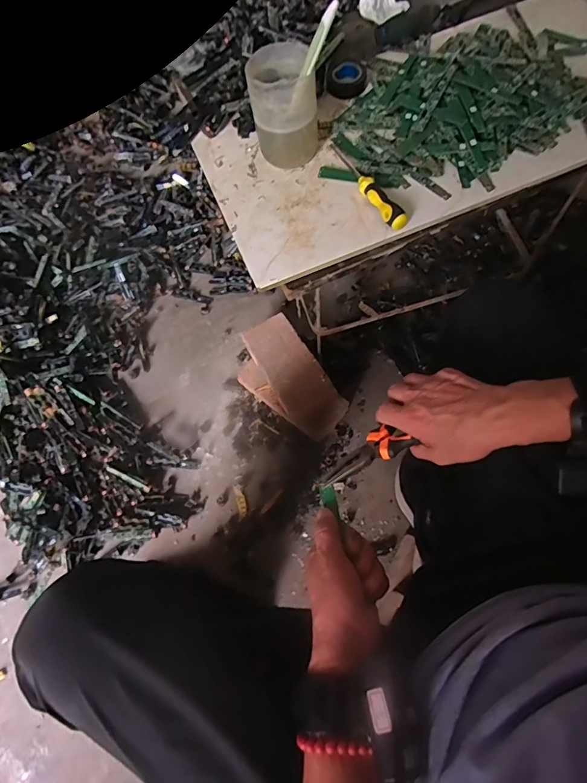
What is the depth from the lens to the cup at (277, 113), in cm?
51.1
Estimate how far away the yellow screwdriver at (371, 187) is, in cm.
52.6
